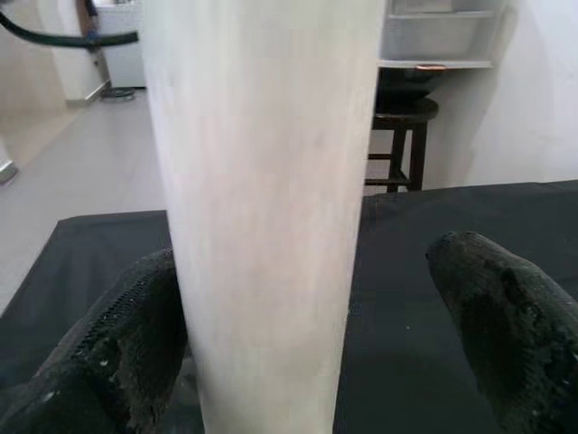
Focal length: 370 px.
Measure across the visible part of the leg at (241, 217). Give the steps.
True span: about 3.3 cm
Opposite edges: (168, 217), (359, 217)
Span in pixels = 359 - 168 = 191 px
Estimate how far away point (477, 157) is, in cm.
93.6
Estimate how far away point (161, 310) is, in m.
0.07
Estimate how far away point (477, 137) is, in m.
0.93
